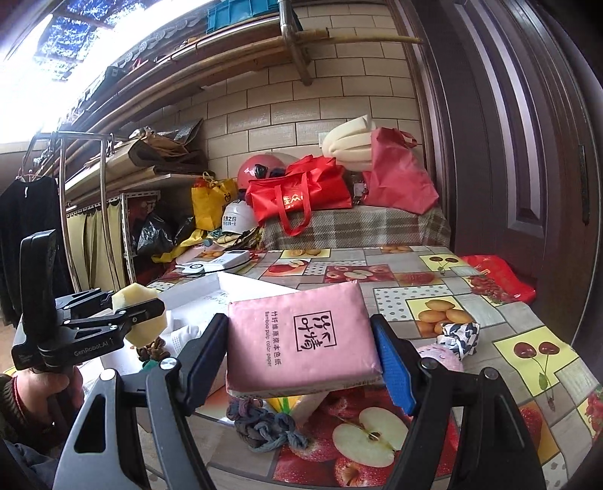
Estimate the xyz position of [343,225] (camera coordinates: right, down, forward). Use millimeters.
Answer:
(167, -112, 854)

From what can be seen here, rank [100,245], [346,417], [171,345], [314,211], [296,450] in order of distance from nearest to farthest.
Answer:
[296,450] < [346,417] < [171,345] < [314,211] < [100,245]

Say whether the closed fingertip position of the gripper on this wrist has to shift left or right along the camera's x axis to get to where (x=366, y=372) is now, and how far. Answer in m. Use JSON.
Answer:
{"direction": "right", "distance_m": 0.027}

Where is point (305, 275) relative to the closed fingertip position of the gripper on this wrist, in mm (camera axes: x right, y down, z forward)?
(16, 12, 433)

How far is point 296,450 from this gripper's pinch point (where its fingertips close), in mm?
128

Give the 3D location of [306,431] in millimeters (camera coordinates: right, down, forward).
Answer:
(7, 158, 164)

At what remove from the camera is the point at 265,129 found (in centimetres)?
114.7

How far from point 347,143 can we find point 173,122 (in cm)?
121.3

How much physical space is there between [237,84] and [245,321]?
59.06 inches

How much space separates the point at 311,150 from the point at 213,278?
36.13 inches

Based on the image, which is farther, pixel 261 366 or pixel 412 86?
pixel 412 86

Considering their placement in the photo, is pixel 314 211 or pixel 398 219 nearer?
pixel 398 219

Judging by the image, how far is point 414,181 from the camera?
72.5 cm

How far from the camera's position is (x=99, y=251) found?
3.437ft

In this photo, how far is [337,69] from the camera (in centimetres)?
97.9

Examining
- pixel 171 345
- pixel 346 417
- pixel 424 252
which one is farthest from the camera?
pixel 424 252

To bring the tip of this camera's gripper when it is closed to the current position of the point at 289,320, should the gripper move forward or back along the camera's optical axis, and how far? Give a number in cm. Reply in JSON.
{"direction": "back", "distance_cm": 2.4}

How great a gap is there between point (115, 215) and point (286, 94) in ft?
3.786

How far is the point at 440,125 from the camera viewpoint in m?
0.713

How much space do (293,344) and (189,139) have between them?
1380 mm

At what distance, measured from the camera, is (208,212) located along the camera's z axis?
1.047 m

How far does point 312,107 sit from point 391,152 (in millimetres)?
589

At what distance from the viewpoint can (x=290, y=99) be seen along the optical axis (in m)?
1.078

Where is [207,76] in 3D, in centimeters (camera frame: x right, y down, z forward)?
(-44.6, -87.3, 81.8)

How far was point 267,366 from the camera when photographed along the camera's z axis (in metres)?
0.093

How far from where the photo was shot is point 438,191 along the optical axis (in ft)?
2.723

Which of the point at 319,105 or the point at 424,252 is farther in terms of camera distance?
the point at 319,105
